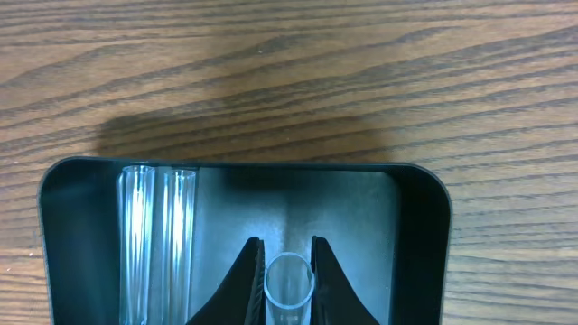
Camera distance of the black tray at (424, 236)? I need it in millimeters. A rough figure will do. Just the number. 145
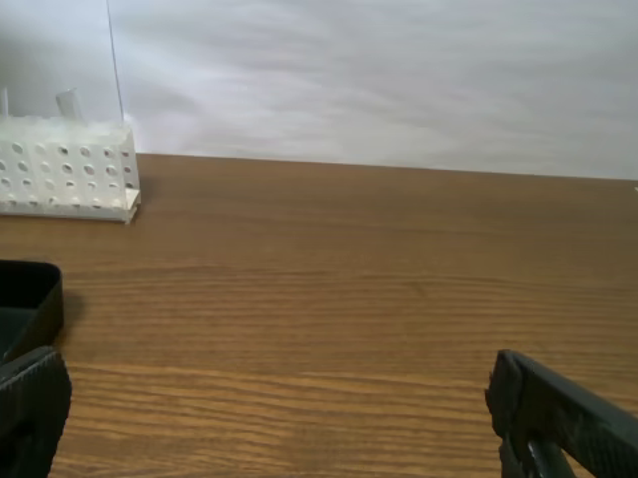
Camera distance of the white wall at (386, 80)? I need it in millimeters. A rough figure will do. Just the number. 573
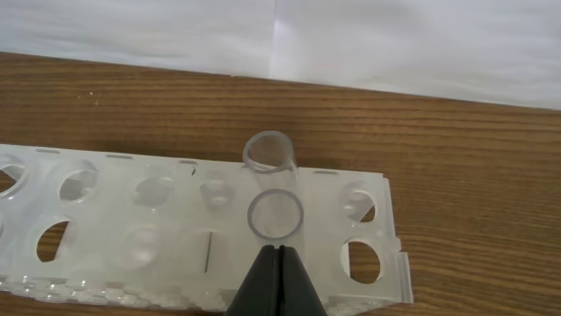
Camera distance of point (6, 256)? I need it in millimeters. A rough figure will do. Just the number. 122
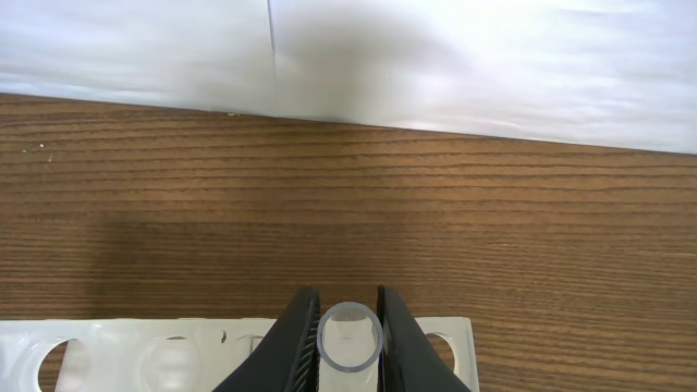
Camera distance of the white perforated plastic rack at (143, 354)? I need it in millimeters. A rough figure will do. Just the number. 177
